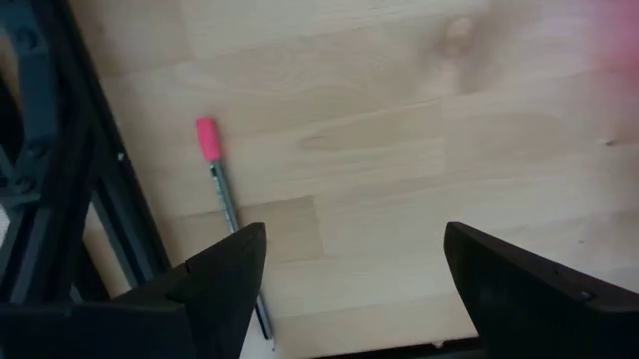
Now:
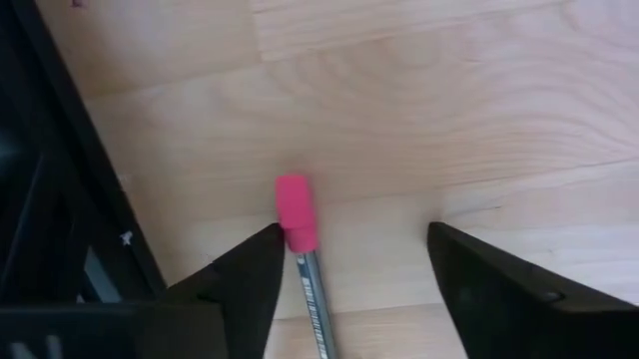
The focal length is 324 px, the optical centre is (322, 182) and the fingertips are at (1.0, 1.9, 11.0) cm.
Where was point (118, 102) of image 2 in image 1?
[118, 81]
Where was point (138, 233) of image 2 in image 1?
[126, 155]
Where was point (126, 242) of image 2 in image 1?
[119, 158]
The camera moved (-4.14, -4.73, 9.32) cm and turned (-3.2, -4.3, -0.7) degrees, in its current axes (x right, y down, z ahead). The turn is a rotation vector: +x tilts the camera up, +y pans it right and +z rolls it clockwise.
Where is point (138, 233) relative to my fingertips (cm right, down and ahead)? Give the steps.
In image 1: (126, 155)
Lens distortion: small
Corrected for the turn = (126, 155) rotated by (3.2, 4.3, 0.7) degrees = (157, 136)
Parallax in y = 136 - 233 = -97 px
Pixels from centre = 136 - 182 = -46 px
Depth = (focal length * move down - pixels from centre * move ahead) / parallax = (324 * (-4.73) - (-46) * 9.32) / (-97) = (-1532.52 - (-428.72)) / (-97) = -1103.8 / (-97) = 11.4 cm
Right of the camera = (x - centre x) * depth / focal length = (138 - 322) * 11.4 / 324 = -6.5 cm
Down from the camera = (y - centre y) * depth / focal length = (233 - 182) * 11.4 / 324 = 1.8 cm
From the fingertips = (right, down, depth) - fingertips = (-6.5, 1.8, 11.4) - (1.0, 1.9, 11.0) = (-7.5, -0.1, 0.4) cm
Would closing now pinch that exact spot? no
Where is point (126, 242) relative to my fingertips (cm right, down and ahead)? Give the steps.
In image 1: (119, 158)
Lens distortion: small
Corrected for the turn = (119, 158) rotated by (3.2, 4.3, 0.7) degrees = (151, 139)
Parallax in y = 139 - 242 = -103 px
Pixels from centre = 139 - 182 = -43 px
Depth = (focal length * move down - pixels from centre * move ahead) / parallax = (324 * (-4.73) - (-43) * 9.32) / (-103) = (-1532.52 - (-400.76)) / (-103) = -1131.76 / (-103) = 11.0 cm
Right of the camera = (x - centre x) * depth / focal length = (126 - 322) * 11.0 / 324 = -6.7 cm
Down from the camera = (y - centre y) * depth / focal length = (242 - 182) * 11.0 / 324 = 2.0 cm
From the fingertips = (right, down, depth) - fingertips = (-6.7, 2.0, 11.0) - (1.0, 1.9, 11.0) = (-7.7, 0.1, 0.0) cm
Would closing now pinch that exact spot? no
